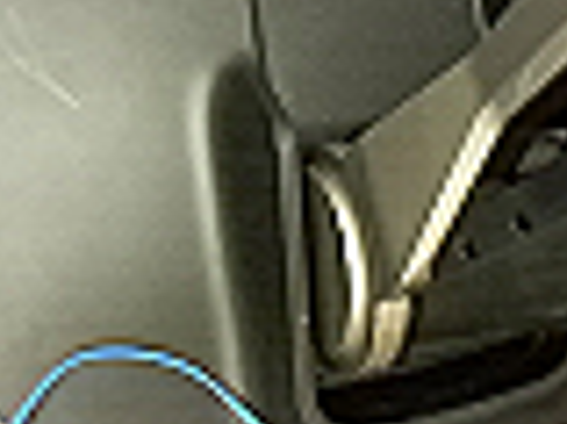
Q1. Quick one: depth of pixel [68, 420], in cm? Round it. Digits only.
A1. 34

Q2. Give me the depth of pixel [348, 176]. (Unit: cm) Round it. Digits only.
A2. 31

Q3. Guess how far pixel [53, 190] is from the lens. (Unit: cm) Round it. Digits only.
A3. 34

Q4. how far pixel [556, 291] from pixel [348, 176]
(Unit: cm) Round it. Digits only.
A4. 14

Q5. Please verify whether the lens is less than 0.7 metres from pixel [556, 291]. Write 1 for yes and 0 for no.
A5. 1

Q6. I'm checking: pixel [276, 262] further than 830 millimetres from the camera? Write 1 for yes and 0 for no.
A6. 0

